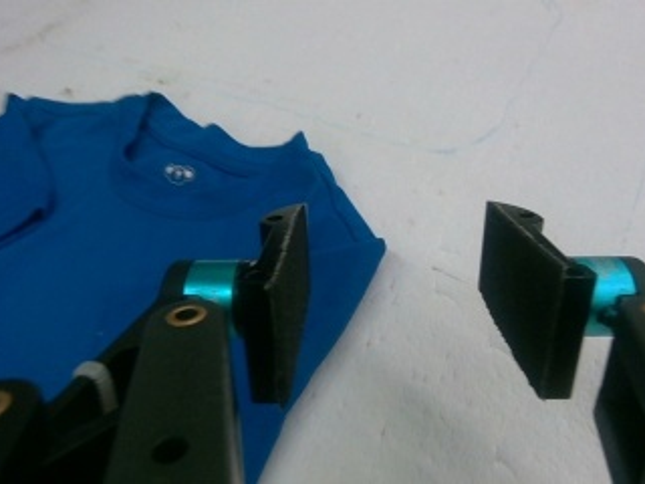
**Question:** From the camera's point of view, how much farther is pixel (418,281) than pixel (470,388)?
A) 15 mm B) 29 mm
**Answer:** B)

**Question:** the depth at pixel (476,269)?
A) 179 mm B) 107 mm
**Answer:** A)

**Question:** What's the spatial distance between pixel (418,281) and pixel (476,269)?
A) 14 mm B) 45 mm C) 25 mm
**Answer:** C)

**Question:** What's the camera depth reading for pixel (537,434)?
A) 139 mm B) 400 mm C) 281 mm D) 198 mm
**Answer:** A)

